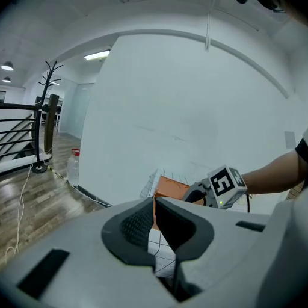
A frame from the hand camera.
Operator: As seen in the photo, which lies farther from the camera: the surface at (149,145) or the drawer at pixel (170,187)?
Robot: The surface at (149,145) is more distant.
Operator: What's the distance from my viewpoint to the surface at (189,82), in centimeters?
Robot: Looks like 62 cm.
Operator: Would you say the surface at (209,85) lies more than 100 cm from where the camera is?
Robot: No
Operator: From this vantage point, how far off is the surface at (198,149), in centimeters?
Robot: Roughly 71 cm from the viewpoint.
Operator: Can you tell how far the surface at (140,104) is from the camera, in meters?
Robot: The surface at (140,104) sits about 0.72 m away.
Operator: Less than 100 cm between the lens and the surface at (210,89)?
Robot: Yes
